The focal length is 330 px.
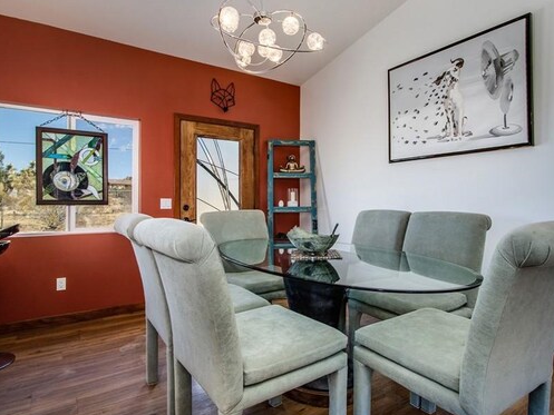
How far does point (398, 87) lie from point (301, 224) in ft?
7.23

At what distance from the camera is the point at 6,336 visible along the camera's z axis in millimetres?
2940

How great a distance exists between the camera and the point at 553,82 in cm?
214

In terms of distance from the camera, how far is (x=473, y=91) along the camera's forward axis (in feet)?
8.46

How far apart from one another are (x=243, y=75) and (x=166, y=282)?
3361 millimetres

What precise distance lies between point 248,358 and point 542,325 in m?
1.04

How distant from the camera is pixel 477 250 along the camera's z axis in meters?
2.05

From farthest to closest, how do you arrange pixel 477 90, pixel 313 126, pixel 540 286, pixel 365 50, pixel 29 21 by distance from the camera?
pixel 313 126
pixel 365 50
pixel 29 21
pixel 477 90
pixel 540 286

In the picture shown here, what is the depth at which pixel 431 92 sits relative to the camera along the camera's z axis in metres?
2.89

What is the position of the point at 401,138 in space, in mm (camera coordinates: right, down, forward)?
(1222, -676, 3180)

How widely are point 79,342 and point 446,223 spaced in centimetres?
296

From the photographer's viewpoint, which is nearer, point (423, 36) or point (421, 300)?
point (421, 300)

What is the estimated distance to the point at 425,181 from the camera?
302 cm

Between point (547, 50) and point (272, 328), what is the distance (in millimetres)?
2565

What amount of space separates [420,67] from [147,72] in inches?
107

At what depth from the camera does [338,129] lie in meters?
4.02

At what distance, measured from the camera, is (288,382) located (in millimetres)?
1266

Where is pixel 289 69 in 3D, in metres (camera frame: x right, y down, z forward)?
(0.16, -1.73, 4.14)

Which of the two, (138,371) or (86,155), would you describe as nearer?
(138,371)

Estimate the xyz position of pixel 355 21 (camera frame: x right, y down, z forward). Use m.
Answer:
(0.80, -1.91, 3.35)

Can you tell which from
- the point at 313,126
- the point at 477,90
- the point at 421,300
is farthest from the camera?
the point at 313,126

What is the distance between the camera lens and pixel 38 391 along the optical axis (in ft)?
6.93
